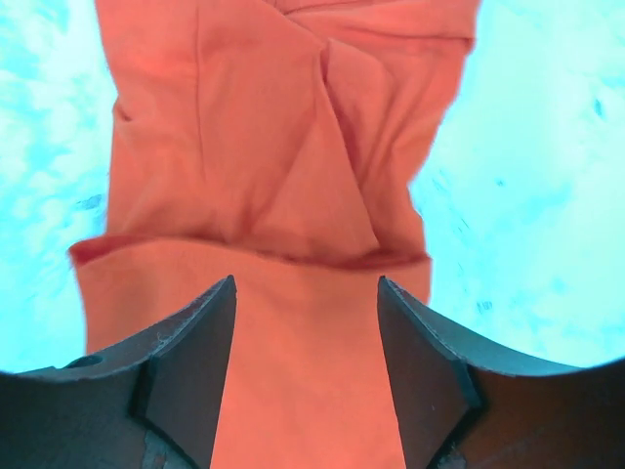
Not the pixel distance, the real one: how far is the surface at <524, 277> from the folded layers seen at <293, 176> (centimeters)?

My estimate is 16.6 centimeters.

From where this photo was taken, how far away is the folded layers seen at <293, 176> (centimeters)?

The camera is 23.3 centimeters from the folded layers seen at <293, 176>.

Find the distance between the surface at <426, 150> and the camera. (Unit: centimeters)

About 24.6 centimeters from the camera.

